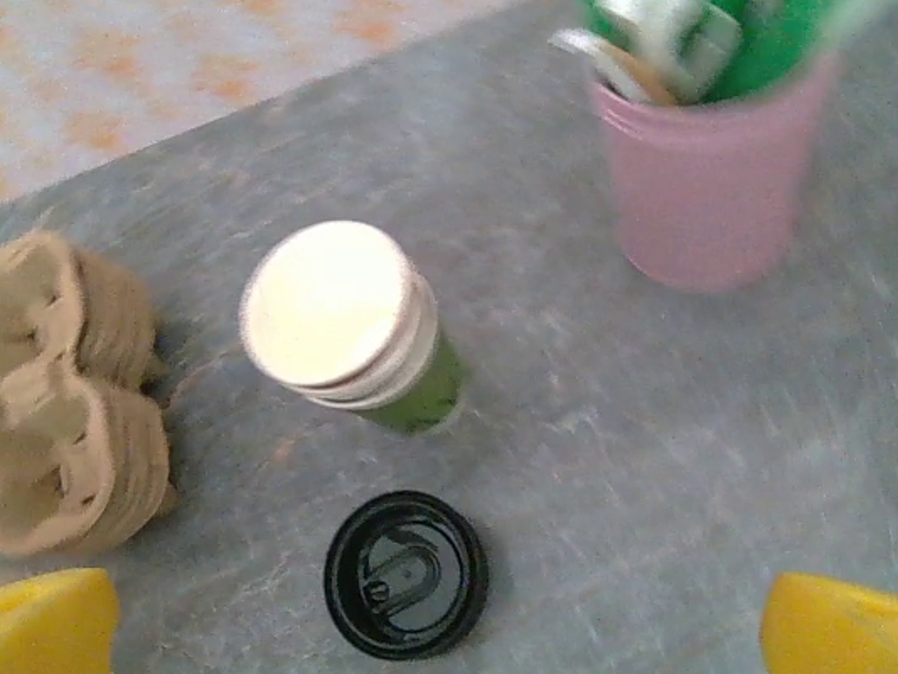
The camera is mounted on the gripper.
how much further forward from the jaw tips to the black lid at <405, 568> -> Looks like 216 millimeters.
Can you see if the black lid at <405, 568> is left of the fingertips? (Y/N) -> Y.
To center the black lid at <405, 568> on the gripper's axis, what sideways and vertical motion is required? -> It's 20 millimeters left and 200 millimeters down in the gripper's frame.
